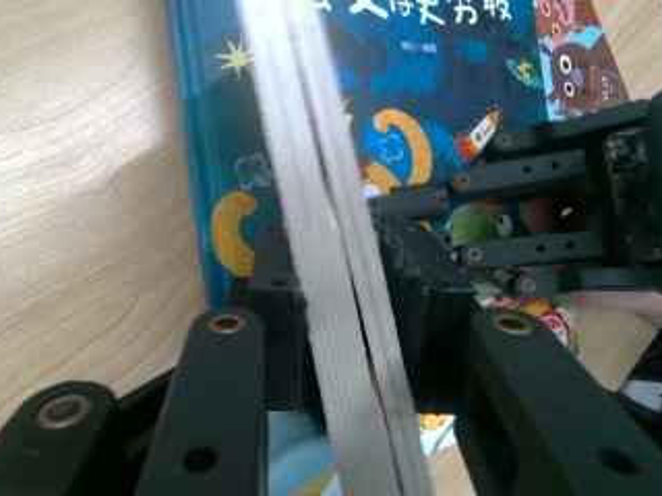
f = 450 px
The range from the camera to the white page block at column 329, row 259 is 0.086 meters.
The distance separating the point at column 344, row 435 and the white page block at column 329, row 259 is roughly 0.032 meters.
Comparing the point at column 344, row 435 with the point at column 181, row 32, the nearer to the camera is the point at column 344, row 435.
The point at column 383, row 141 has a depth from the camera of 0.217 meters.
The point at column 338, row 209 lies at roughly 0.088 meters from the camera.
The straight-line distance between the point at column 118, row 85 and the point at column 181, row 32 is 0.039 meters.
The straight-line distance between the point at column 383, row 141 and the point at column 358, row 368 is 0.154 meters.
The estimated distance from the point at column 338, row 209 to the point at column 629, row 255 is 0.140 meters.
